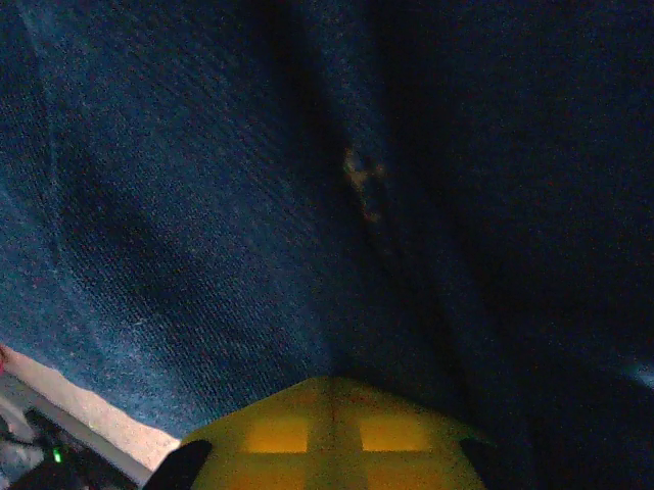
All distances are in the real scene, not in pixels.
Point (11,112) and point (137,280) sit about 2.2 in from each other.
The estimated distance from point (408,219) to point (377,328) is 0.9 in.
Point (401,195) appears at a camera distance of 3.0 in.
